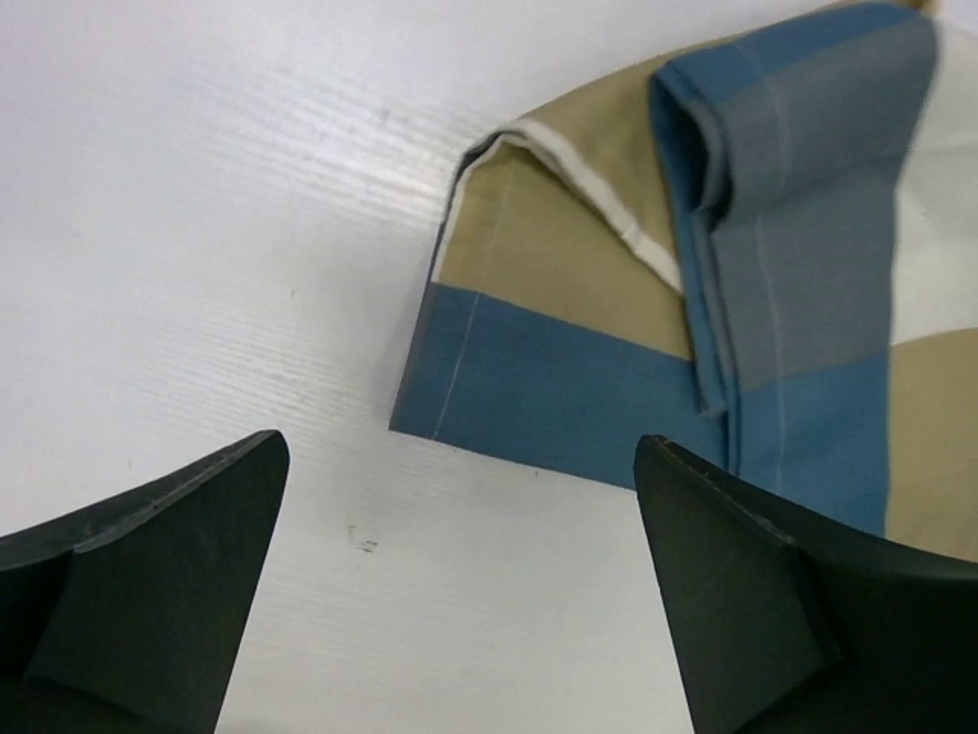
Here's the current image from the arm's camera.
Q: Approach-axis distance from fingertips to the cloth at [714, 251], please.
A: about 11.0 centimetres
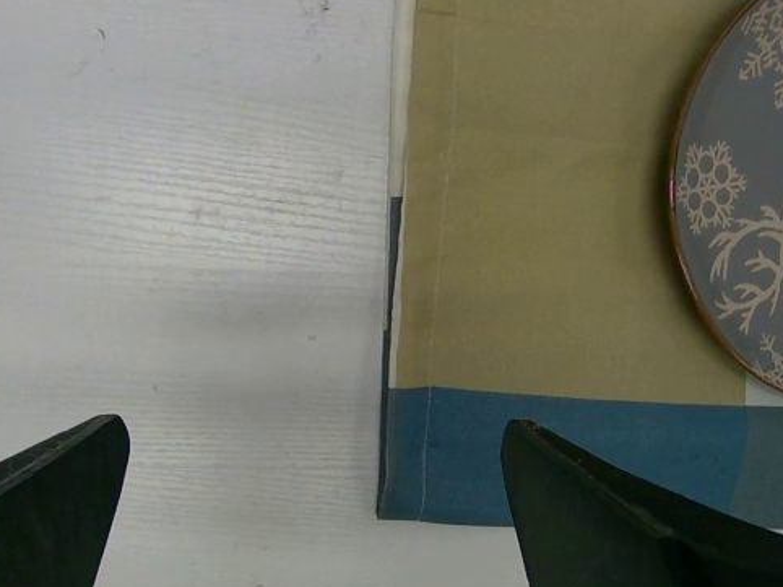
Q: Approach-axis distance from fingertips to the plate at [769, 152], please.
A: about 18.0 centimetres
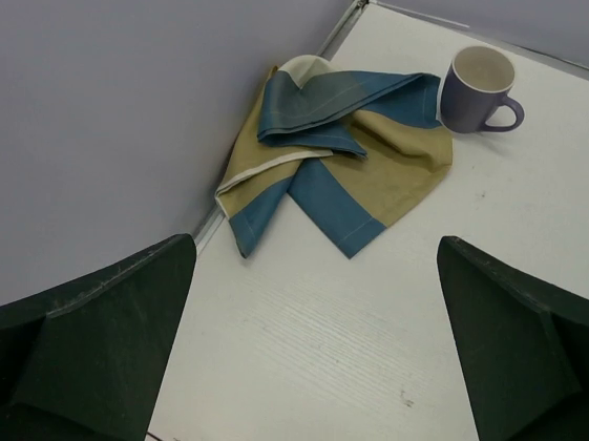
Q: Approach-axis distance from fingertips to the mug, please.
A: about 36.4 centimetres
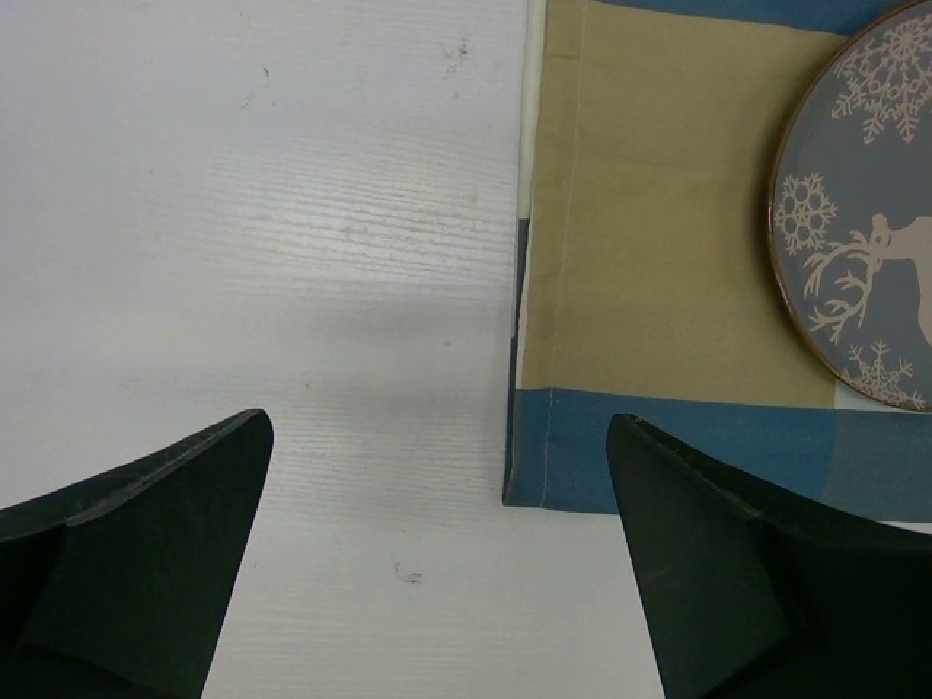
Q: Approach-axis distance from fingertips to the plate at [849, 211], please.
A: about 16.7 centimetres
